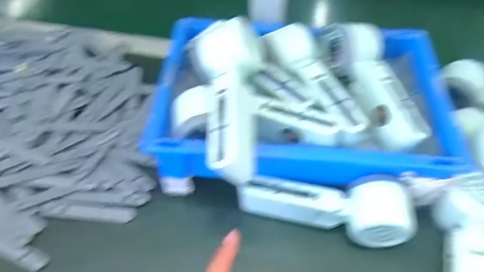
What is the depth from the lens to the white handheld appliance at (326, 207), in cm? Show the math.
Opposite edges: (239, 207), (415, 212)
Actual size across the view ≈ 17.6 cm
Size in pixels = √((415 − 239)² + (212 − 207)²) = 176 px
Focal length ≈ 400 px
Distance = focal length × actual size / size in pixels = 400 × 17.6 / 176 = 40.0 cm
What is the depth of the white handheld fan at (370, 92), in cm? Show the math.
Opposite edges: (341, 23), (406, 149)
Actual size across the view ≈ 15.5 cm
Size in pixels = √((406 − 341)² + (149 − 23)²) = 142 px
Distance = focal length × actual size / size in pixels = 400 × 15.5 / 142 = 43.7 cm
